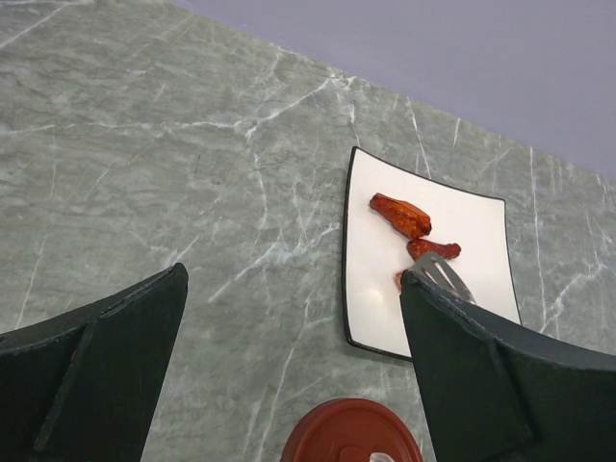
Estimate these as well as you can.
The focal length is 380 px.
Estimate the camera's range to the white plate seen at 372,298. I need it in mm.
342 mm
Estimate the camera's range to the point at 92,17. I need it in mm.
377 mm
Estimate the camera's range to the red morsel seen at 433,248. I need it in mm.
385 mm
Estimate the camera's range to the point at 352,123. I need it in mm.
460 mm
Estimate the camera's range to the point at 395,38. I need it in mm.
472 mm
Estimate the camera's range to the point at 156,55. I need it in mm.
388 mm
